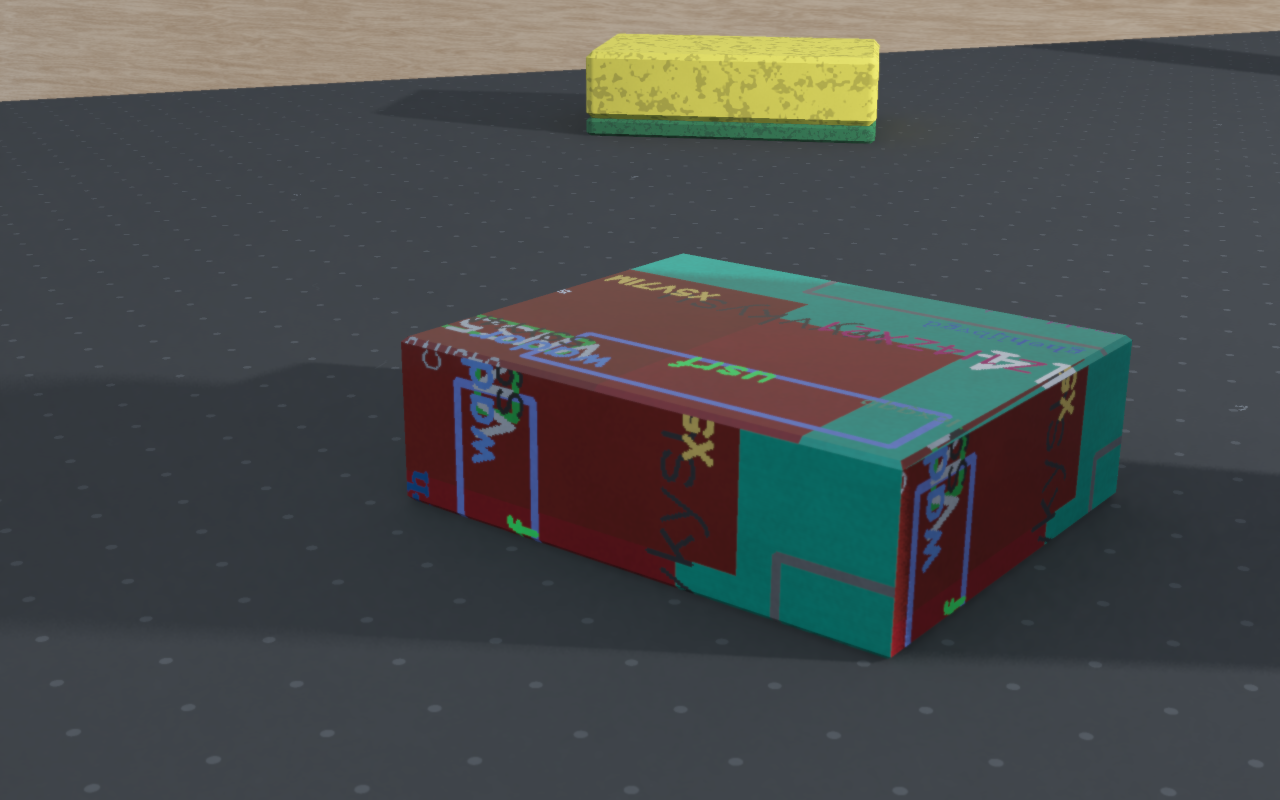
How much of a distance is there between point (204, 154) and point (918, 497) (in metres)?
0.391

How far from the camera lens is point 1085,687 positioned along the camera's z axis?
0.193m

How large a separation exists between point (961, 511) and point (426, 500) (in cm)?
8.3

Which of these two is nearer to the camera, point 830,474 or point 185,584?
point 830,474

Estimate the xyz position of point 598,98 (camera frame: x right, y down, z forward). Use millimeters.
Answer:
(-15, -106, 566)

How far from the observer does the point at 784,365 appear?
22.6 cm

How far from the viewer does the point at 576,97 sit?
66.2 cm

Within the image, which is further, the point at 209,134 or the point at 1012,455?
the point at 209,134

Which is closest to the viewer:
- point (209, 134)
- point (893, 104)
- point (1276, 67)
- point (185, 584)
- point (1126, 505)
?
point (185, 584)

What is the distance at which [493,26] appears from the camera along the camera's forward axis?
3886 mm

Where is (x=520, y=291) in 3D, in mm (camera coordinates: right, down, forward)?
(-27, -25, 366)

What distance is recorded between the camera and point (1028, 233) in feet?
1.400

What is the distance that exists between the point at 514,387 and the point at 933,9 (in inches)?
133.62

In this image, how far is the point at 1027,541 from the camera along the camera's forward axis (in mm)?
225

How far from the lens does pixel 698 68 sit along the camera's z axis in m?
0.558

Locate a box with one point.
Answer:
(771,438)

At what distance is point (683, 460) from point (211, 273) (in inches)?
8.03

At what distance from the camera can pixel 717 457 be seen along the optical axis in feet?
0.679
